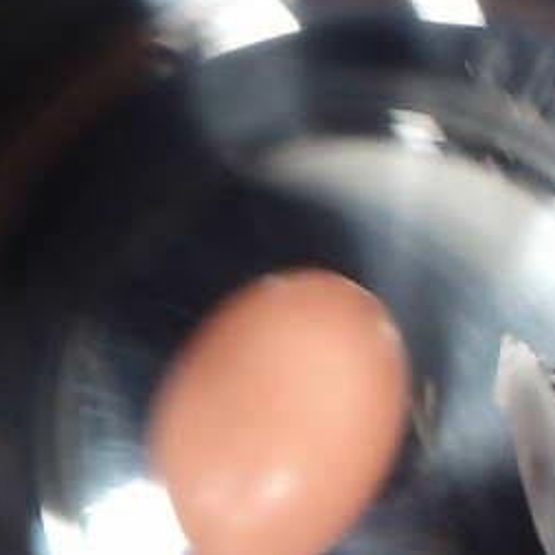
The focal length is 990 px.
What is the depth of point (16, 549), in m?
0.21
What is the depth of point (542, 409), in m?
0.12
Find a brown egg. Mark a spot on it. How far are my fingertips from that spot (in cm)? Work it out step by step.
Where the fingertips would meet: pixel (183, 387), depth ~ 13.4 cm
Brown egg: pixel (281, 409), depth ~ 17.1 cm
Forward = object depth - fingertip depth = 17.1 - 13.4 = 3.7 cm
Right of the fingertips ~ 1.7 cm
Down from the fingertips ~ 1.1 cm
Straight-line distance = sqrt(forward**2 + right**2 + down**2) = sqrt(3.7**2 + 1.7**2 + 1.1**2) = 4.2 cm
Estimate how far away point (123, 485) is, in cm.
22.2
